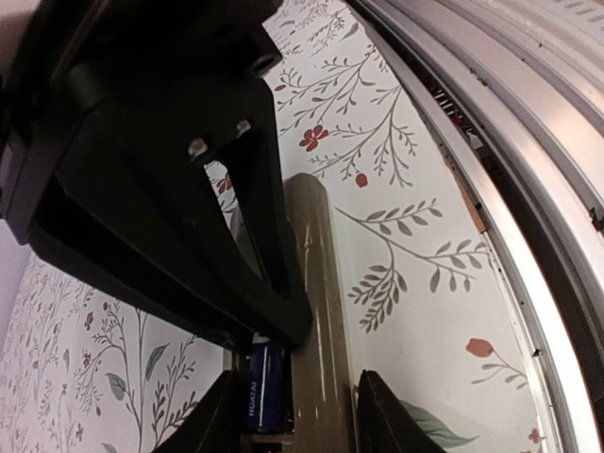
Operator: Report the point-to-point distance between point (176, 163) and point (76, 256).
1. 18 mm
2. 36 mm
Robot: 2.
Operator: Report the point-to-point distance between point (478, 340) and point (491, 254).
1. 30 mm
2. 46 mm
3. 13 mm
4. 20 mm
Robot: 1.
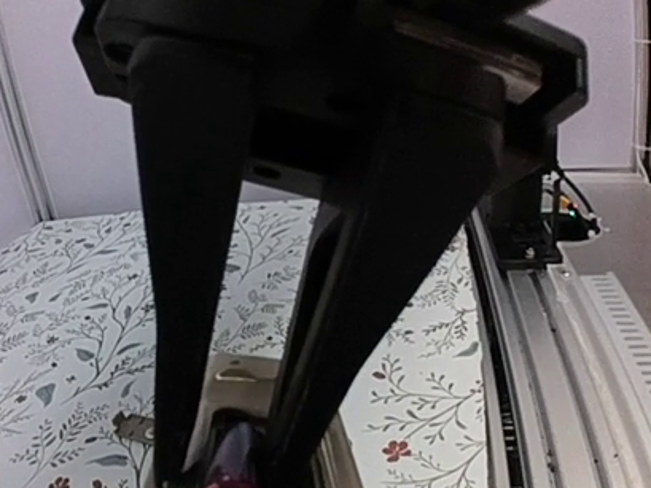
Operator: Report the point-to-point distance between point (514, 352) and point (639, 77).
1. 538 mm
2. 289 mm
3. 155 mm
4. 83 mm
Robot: 1.
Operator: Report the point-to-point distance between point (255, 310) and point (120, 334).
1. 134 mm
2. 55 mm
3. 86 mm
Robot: 1.
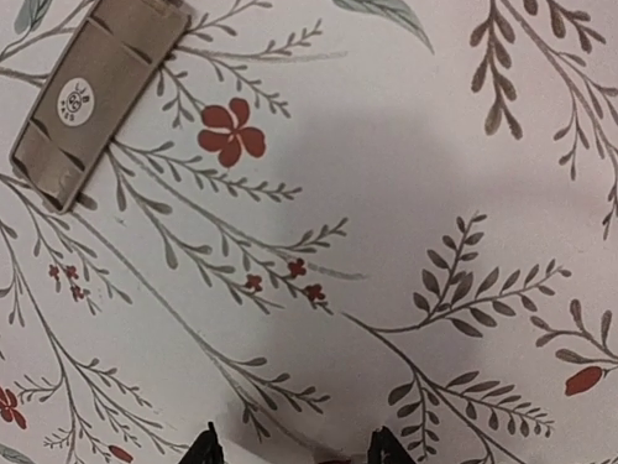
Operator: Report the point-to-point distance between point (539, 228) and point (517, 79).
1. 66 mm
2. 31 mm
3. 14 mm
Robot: 2.
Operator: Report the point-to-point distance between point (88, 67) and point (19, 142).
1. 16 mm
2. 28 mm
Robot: 2.
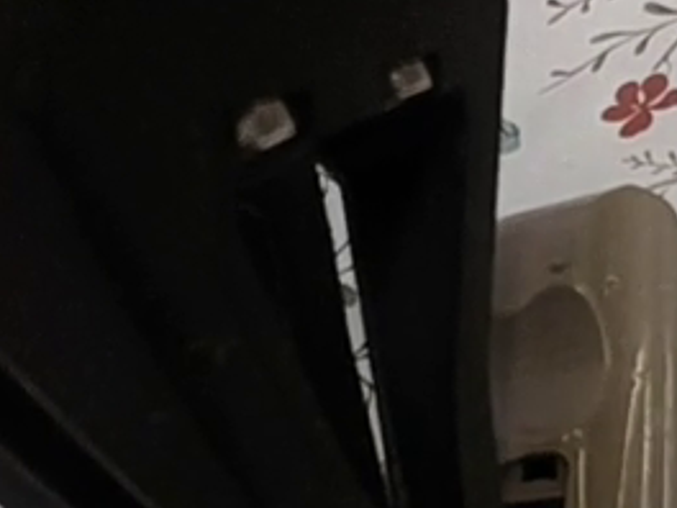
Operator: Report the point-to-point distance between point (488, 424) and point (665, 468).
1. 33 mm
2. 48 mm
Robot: 1.
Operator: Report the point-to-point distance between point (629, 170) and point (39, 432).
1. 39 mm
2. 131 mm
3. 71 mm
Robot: 2.
